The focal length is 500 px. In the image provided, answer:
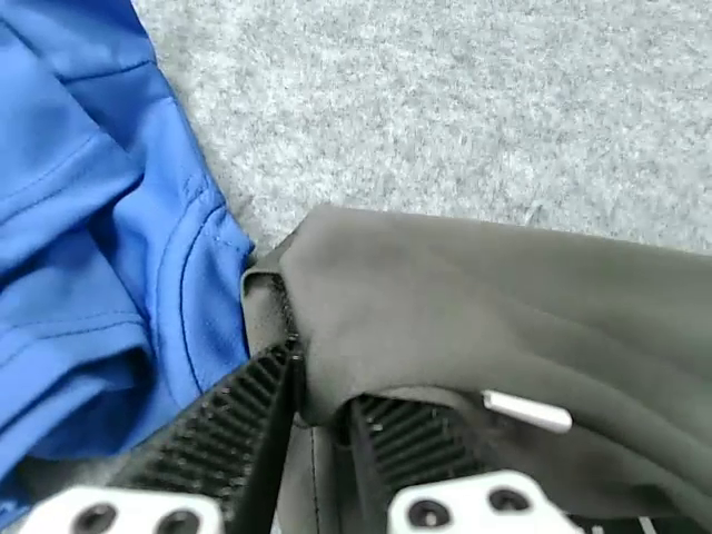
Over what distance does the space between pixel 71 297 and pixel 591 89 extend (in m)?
0.193

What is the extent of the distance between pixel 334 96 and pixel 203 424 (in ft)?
0.458

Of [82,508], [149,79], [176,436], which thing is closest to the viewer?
[82,508]

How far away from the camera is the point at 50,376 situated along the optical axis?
113 millimetres

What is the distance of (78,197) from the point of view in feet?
0.502

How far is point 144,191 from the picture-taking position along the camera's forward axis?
16.5 centimetres

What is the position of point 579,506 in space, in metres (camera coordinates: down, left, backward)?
(0.064, -0.061, -0.131)

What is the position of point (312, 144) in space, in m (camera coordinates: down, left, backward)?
(-0.043, 0.012, -0.188)

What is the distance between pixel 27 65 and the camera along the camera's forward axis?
5.95 inches

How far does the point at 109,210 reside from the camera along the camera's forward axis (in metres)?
0.162

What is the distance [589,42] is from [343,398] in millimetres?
179

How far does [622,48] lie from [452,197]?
0.098 meters

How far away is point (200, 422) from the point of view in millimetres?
95

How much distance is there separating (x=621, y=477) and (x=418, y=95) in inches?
5.61

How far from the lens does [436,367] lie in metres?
0.115

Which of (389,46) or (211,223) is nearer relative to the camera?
(211,223)

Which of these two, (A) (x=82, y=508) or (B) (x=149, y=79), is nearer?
(A) (x=82, y=508)

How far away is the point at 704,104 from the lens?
19.2cm

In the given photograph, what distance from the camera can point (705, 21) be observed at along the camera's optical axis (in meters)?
0.206

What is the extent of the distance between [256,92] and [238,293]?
8.7cm

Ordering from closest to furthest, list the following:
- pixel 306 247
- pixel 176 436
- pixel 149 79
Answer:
pixel 176 436 → pixel 306 247 → pixel 149 79

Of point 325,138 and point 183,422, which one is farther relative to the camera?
point 325,138

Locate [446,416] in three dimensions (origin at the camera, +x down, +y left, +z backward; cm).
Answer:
(3.0, -2.0, -9.9)
